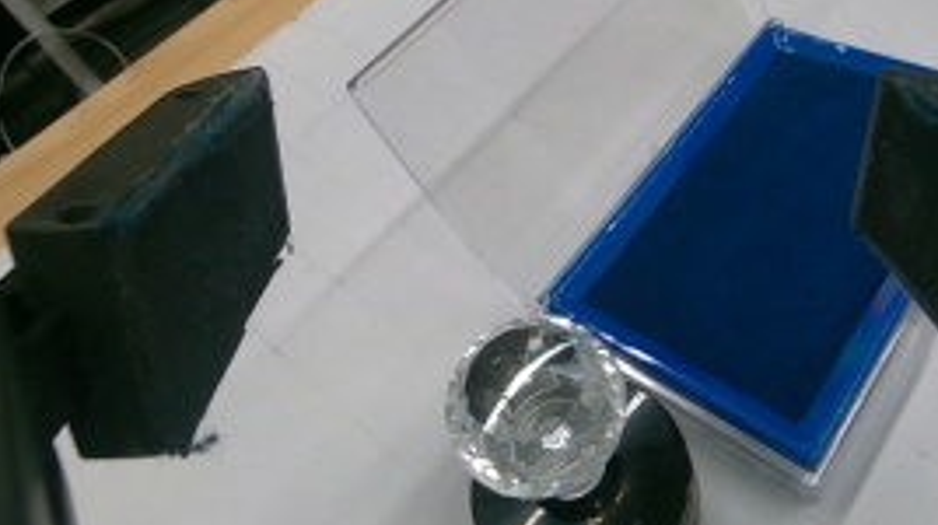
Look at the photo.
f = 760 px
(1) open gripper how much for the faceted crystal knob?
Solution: 1.3 inches
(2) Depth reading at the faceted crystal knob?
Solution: 5.4 inches
